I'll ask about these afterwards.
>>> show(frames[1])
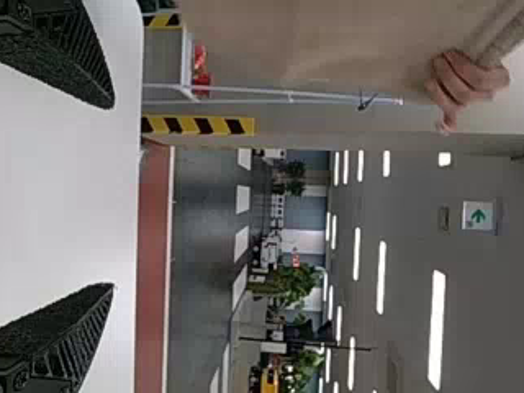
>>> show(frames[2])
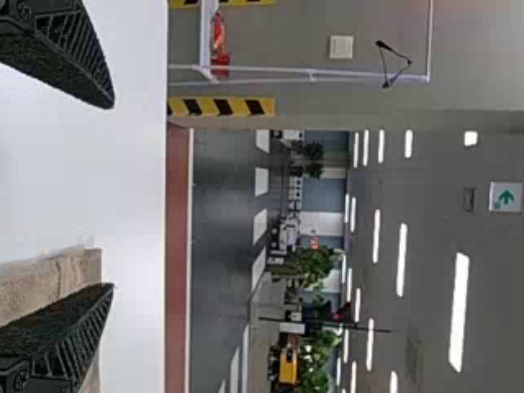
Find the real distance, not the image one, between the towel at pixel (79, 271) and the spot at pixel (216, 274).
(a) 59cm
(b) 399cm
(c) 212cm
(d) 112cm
b
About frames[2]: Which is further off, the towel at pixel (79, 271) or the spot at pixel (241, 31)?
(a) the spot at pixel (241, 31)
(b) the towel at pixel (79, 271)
a
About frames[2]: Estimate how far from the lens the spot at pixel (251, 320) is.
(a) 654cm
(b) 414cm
a
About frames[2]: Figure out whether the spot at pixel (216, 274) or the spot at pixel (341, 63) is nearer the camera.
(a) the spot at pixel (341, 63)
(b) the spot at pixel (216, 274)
a
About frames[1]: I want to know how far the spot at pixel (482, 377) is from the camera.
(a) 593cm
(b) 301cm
b
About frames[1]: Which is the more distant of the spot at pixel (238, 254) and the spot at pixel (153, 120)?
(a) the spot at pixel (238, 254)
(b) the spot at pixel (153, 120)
a
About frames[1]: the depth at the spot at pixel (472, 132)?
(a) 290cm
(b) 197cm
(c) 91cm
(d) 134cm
b
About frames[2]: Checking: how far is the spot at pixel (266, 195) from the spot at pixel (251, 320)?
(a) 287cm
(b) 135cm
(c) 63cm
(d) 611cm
a
